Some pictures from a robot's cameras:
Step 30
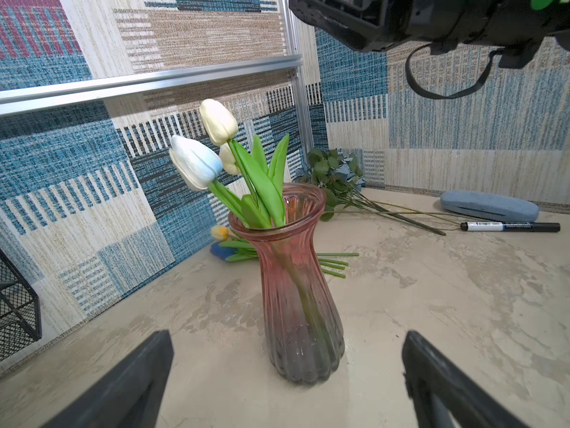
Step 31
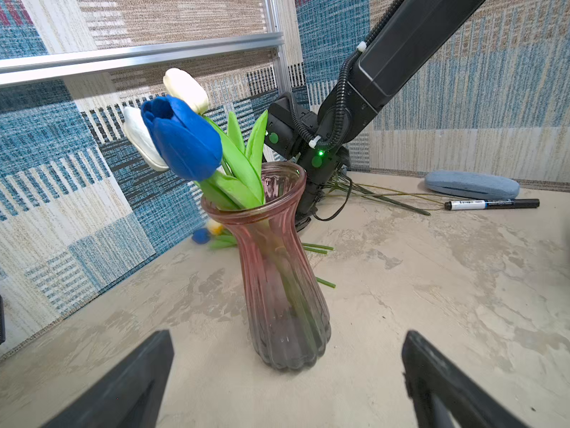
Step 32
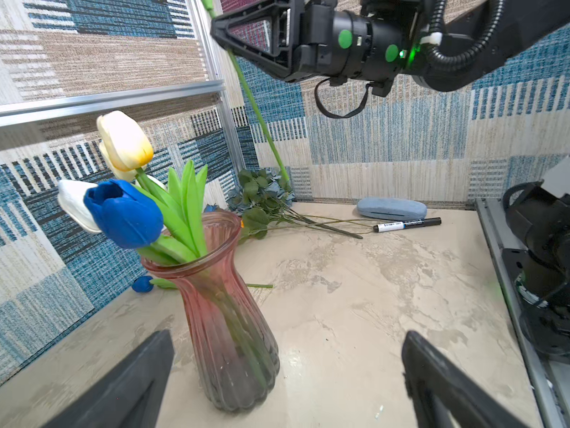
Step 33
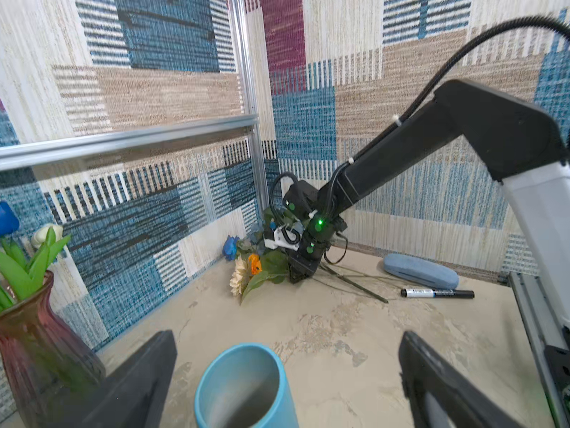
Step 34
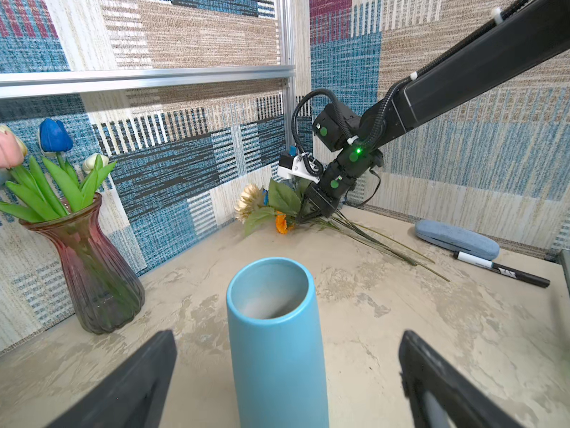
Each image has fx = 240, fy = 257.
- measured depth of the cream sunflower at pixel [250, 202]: 65 cm
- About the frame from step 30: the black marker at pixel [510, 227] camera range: 45 cm
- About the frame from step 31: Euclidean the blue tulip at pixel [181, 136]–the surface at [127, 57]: 48 cm
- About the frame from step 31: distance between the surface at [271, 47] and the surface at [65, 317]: 83 cm
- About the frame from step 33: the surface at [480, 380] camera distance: 38 cm
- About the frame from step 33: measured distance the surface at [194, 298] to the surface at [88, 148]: 38 cm
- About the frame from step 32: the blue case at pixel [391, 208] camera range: 58 cm
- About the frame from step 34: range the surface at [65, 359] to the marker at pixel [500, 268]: 80 cm
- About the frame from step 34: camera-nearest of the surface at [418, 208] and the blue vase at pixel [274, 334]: the blue vase at pixel [274, 334]
